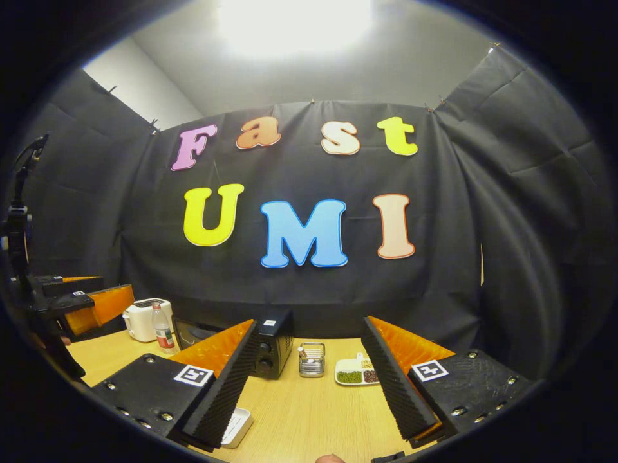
The distance between the lens and the point at (401, 187) is 80.7 cm.
The distance between the lens and the point at (177, 332) is 44.9 cm.
The depth of the point at (473, 207) is 68.6 cm.
Between the point at (358, 149) and the point at (476, 233), the one that comes first in depth is the point at (476, 233).
